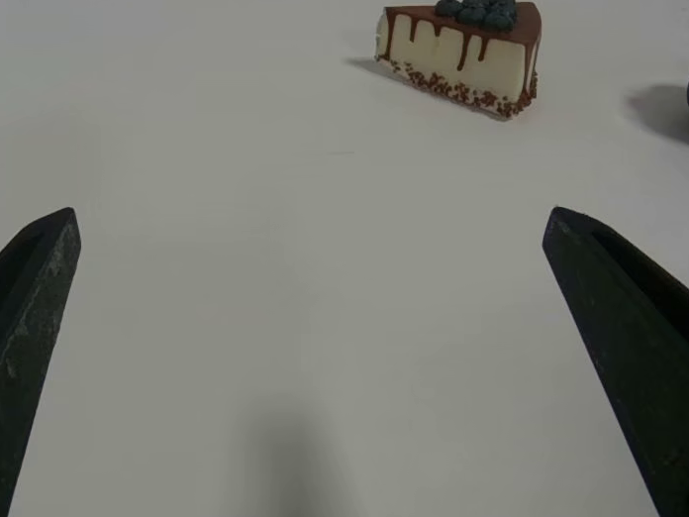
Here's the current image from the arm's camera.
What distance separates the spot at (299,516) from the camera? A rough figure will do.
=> 0.22 m
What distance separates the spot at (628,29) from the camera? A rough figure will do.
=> 0.53 m
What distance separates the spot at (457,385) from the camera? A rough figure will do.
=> 0.27 m
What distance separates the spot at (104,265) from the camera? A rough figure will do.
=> 0.30 m
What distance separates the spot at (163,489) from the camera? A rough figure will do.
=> 0.22 m
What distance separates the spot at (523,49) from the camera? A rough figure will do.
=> 0.39 m
